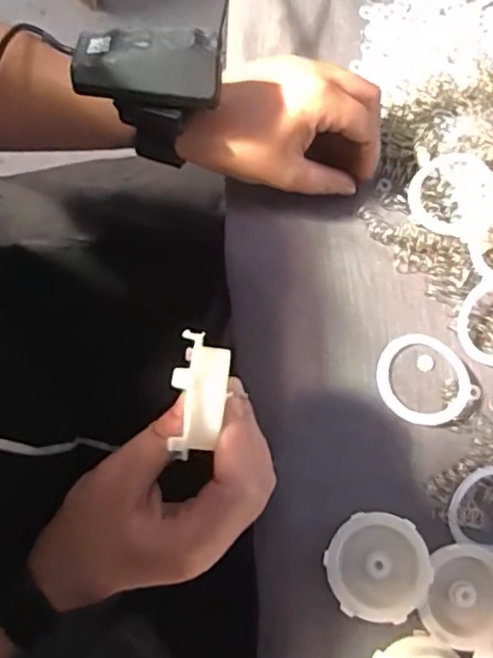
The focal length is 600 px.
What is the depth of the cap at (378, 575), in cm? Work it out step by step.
Endpoints: (378, 512), (378, 623)
Real size ≈ 6.1 cm
Size in pixels = 623 - 512 = 111 px
Depth = focal length × real size / size in pixels = 600 × 6.1 / 111 = 33.0 cm
